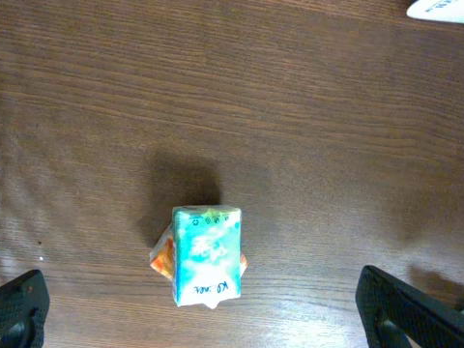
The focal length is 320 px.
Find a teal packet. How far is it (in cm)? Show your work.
Position in the image: (205, 223)
Edge pixels: (206, 206), (206, 304)
Apparent span = 304 − 206 = 98 px
Physical span ≈ 7.8 cm
Distance from the camera = focal length × physical span / apparent span = 320 × 7.8 / 98 = 25.5 cm
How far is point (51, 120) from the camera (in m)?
0.260
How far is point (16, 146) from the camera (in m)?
0.264
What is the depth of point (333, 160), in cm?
28.0
